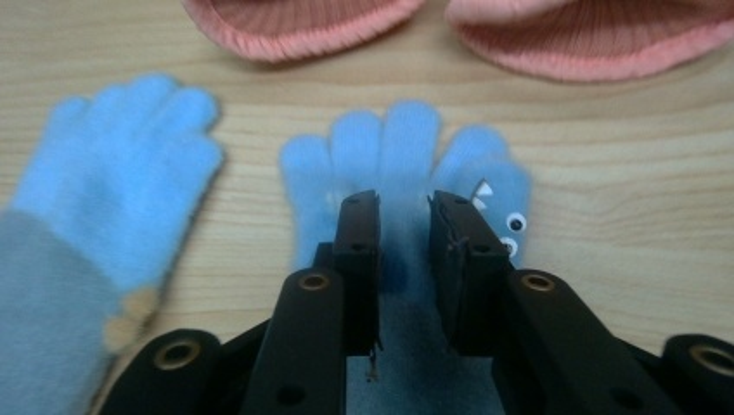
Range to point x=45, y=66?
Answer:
Depth: 0.185m.
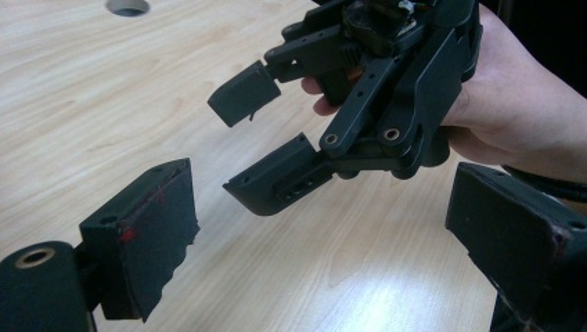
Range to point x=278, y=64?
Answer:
Depth: 0.173m.
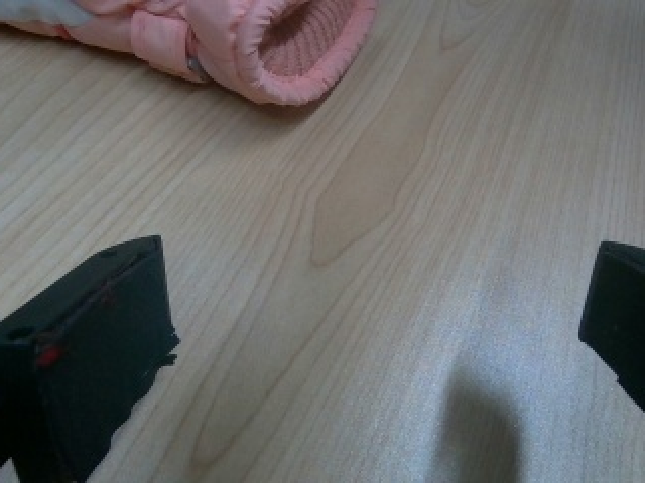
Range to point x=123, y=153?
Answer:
Depth: 0.146m.
